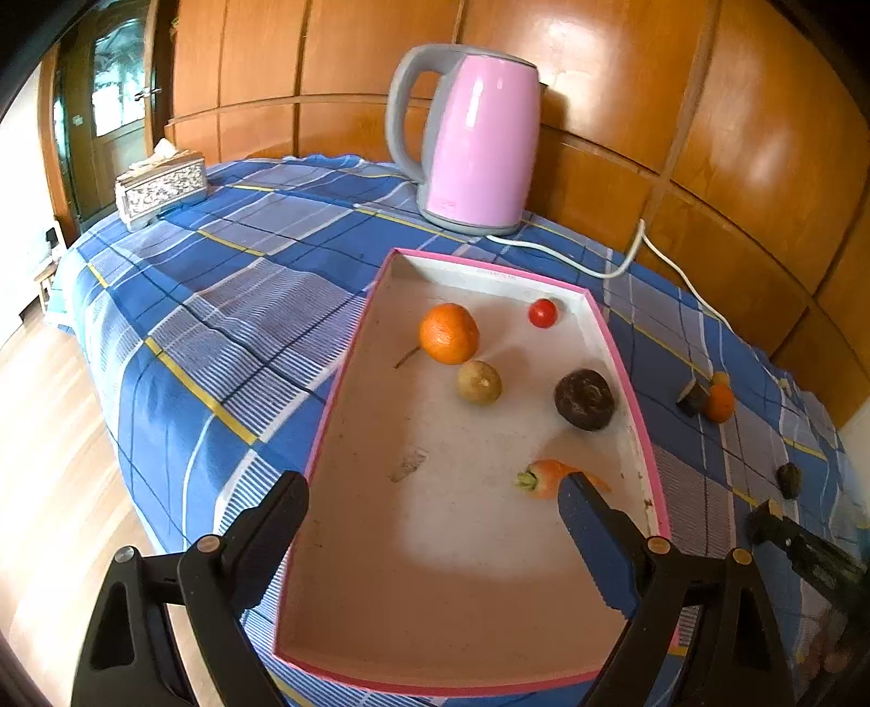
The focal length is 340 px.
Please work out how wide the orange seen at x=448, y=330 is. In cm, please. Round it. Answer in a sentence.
A gripper closing on the orange seen at x=448, y=330 needs an opening of about 4 cm.
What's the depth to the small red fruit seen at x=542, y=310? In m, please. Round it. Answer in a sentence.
The small red fruit seen at x=542, y=310 is at a depth of 0.26 m.
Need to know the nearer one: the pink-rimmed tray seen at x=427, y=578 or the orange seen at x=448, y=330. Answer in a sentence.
Checking the pink-rimmed tray seen at x=427, y=578 against the orange seen at x=448, y=330, the one with less depth is the pink-rimmed tray.
